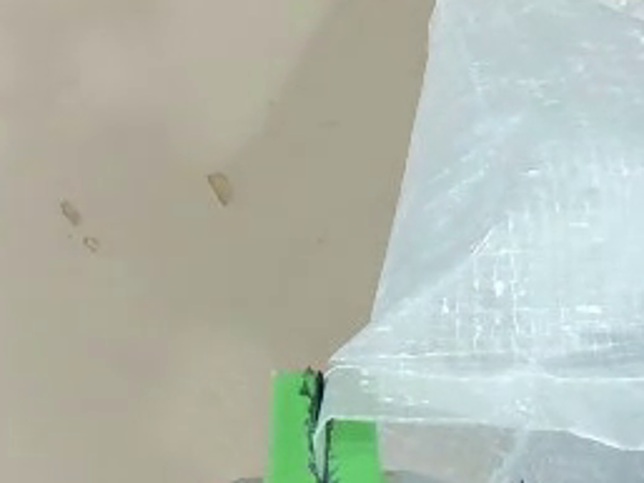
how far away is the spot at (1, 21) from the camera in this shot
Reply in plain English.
The spot at (1, 21) sits about 321 mm away.
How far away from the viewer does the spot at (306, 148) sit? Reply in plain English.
Roughly 335 mm.
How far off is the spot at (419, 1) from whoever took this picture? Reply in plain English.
Its depth is about 324 mm.
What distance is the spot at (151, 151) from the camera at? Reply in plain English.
That's 333 mm.
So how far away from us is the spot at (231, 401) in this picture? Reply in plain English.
Maybe 355 mm.
